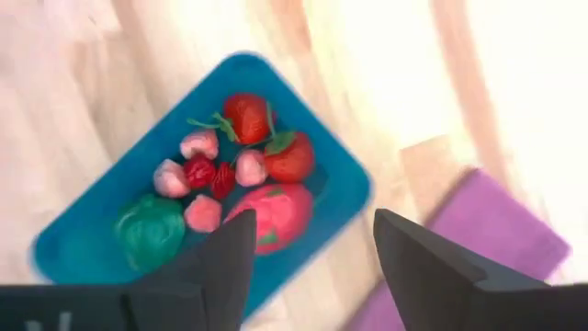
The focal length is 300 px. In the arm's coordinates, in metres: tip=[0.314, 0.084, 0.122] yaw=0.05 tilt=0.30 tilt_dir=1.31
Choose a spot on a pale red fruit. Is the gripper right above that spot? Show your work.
Pale red fruit: at (170, 182)
Going straight down, the gripper lands at: (292, 182)
Error right in the image ~ -0.084 m
Error up in the image ~ 0.000 m
Image right, in the arm's axes = (cos(yaw), sin(yaw)) = (cos(0.05), sin(0.05)) = (0.999, 0.050)
Image up, in the arm's axes = (-sin(yaw), cos(yaw)) = (-0.050, 0.999)
Move = error right * image right + error up * image up = -0.084 * (0.999, 0.050) + 0.000 * (-0.050, 0.999) = (-0.084, -0.004) m
New position = tip + move = (0.314, 0.084) + (-0.084, -0.004) = (0.230, 0.080) m
Distance to move = sqrt((-0.084)**2 + (-0.004)**2) = 0.084 m
Lined up (within 0.02 m)? 0.084 >= 0.02, so no
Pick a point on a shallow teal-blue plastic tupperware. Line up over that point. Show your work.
Shallow teal-blue plastic tupperware: at (78, 256)
Going straight down, the gripper lands at: (292, 182)
Error right in the image ~ -0.162 m
Error up in the image ~ -0.058 m
Image right, in the arm's axes = (cos(yaw), sin(yaw)) = (cos(0.05), sin(0.05)) = (0.999, 0.050)
Image up, in the arm's axes = (-sin(yaw), cos(yaw)) = (-0.050, 0.999)
Move = error right * image right + error up * image up = -0.162 * (0.999, 0.050) + (-0.058) * (-0.050, 0.999) = (-0.159, -0.066) m
New position = tip + move = (0.314, 0.084) + (-0.159, -0.066) = (0.155, 0.018) m
Distance to move = sqrt((-0.159)**2 + (-0.066)**2) = 0.172 m
Already lined up (within 0.02 m)? 0.172 >= 0.02, so no
